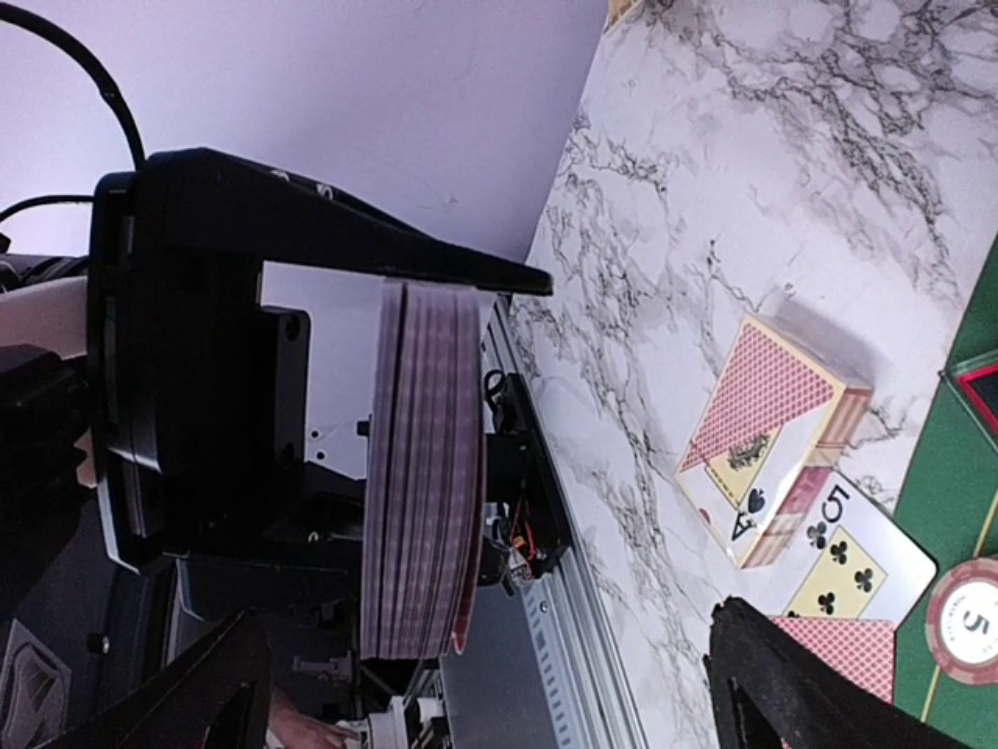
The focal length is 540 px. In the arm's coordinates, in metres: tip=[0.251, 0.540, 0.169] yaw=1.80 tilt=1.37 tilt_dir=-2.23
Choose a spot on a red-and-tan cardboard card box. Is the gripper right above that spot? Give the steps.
Red-and-tan cardboard card box: at (782, 417)
Going straight down, the gripper lands at: (905, 571)
Offset right in the image: about -0.033 m
Offset up in the image: about 0.066 m
Image right, in the arm's axes = (cos(yaw), sin(yaw)) = (cos(1.80), sin(1.80)) = (-0.227, 0.974)
Image up, in the arm's axes = (-sin(yaw), cos(yaw)) = (-0.974, -0.227)
Move = offset right * image right + offset up * image up = -0.033 * (-0.227, 0.974) + 0.066 * (-0.974, -0.227) = (-0.057, -0.047) m
Goal = tip + move = (0.251, 0.540) + (-0.057, -0.047) = (0.194, 0.493) m
Distance to move = sqrt((-0.057)^2 + (-0.047)^2) = 0.074 m
Lined up (within 0.02 m)? 0.074 >= 0.02, so no
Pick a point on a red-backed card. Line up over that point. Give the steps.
Red-backed card: at (853, 646)
Going straight down, the gripper lands at: (905, 571)
Offset right in the image: about -0.027 m
Offset up in the image: about -0.026 m
Image right, in the arm's axes = (cos(yaw), sin(yaw)) = (cos(1.80), sin(1.80)) = (-0.227, 0.974)
Image up, in the arm's axes = (-sin(yaw), cos(yaw)) = (-0.974, -0.227)
Move = offset right * image right + offset up * image up = -0.027 * (-0.227, 0.974) + (-0.026) * (-0.974, -0.227) = (0.031, -0.020) m
Goal = tip + move = (0.251, 0.540) + (0.031, -0.020) = (0.282, 0.520) m
Distance to move = sqrt(0.031^2 + (-0.020)^2) = 0.037 m
Lined up before the move (within 0.02 m)? 0.037 >= 0.02, so no
